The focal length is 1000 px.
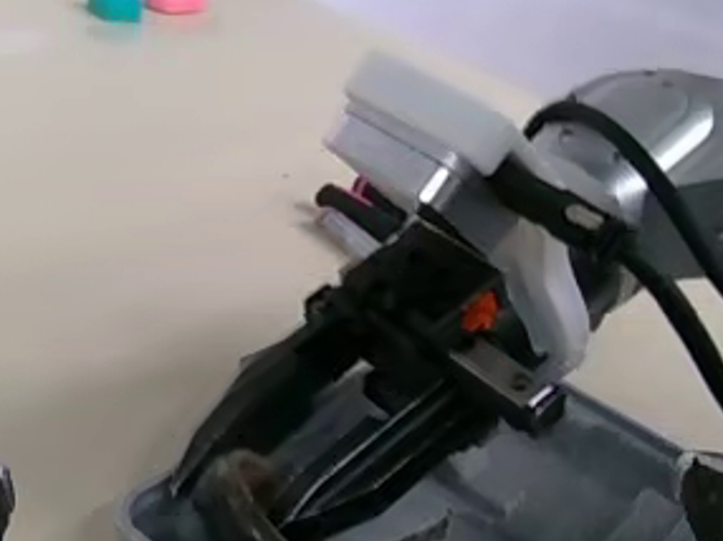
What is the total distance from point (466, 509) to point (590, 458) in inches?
2.68

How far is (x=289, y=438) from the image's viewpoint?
0.277 metres

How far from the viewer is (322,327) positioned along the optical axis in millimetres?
278

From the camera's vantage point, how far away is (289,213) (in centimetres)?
49.4

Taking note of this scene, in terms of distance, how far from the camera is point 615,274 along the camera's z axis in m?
0.284

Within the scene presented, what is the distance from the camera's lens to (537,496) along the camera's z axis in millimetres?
316

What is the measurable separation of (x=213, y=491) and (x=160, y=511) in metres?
0.015

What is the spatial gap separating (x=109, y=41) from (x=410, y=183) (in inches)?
19.71

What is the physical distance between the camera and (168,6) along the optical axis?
768 mm

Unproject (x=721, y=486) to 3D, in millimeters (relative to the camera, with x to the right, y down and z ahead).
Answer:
(35, 21, 98)

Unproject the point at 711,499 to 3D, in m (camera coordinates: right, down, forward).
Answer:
(0.035, 0.023, 0.101)

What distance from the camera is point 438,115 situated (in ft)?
0.739

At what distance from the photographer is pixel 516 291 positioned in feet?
0.842

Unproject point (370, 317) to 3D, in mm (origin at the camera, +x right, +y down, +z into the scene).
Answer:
(3, 13, 270)

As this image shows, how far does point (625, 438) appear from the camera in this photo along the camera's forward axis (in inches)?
13.78
